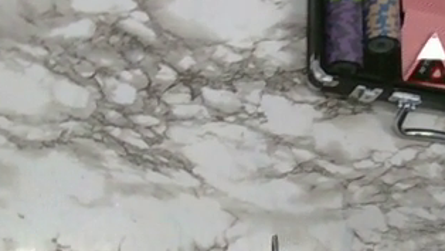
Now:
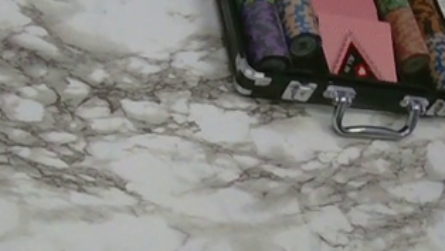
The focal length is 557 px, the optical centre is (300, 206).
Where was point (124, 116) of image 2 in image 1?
[201, 104]
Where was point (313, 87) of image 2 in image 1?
[379, 92]
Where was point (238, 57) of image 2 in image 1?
[313, 56]
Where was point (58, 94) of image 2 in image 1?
[150, 79]
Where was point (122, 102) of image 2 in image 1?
[202, 90]
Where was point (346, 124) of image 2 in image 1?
[407, 126]
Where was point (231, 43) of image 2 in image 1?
[311, 38]
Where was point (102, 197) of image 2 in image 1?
[172, 178]
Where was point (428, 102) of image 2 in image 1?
out of view
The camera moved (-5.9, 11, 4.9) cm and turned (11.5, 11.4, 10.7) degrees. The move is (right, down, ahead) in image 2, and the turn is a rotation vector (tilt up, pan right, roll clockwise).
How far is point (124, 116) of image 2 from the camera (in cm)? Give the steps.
Same point in image 1: (201, 104)
Lens distortion: small
Without the rotation = (201, 104) rotated by (-11.5, -11.4, -10.7) degrees = (75, 246)
Disparity in y = 246 − 116 = 130 px
Pixels from centre = 246 − 206 = 40 px
Depth = (focal length × move down − pixels from centre × move ahead) / disparity = (557 × 11 − 40 × 4.9) / 130 = (6127 − 196) / 130 = 5931 / 130 = 45.6 cm
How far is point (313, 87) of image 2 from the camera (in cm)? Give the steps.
Same point in image 1: (379, 92)
Lens distortion: small
Without the rotation = (379, 92) rotated by (-11.5, -11.4, -10.7) degrees = (256, 203)
Disparity in y = 203 − 87 = 116 px
Pixels from centre = 203 − 206 = -3 px
Depth = (focal length × move down − pixels from centre × move ahead) / disparity = (557 × 11 − (-3) × 4.9) / 116 = (6127 − (-14.7)) / 116 = 6141.7 / 116 = 52.9 cm
